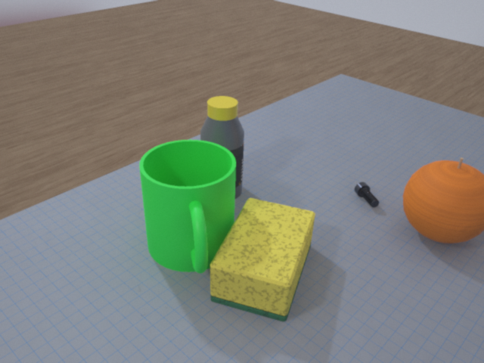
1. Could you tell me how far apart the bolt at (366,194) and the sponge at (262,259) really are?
About 0.18 m.
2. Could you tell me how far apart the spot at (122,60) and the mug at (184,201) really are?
About 3.57 m.
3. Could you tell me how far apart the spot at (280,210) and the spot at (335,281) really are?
About 0.08 m.
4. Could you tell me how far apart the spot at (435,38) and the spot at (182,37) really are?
About 2.45 m.
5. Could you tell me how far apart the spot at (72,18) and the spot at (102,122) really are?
About 2.53 m.
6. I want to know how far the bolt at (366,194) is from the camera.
I'd say 0.49 m.
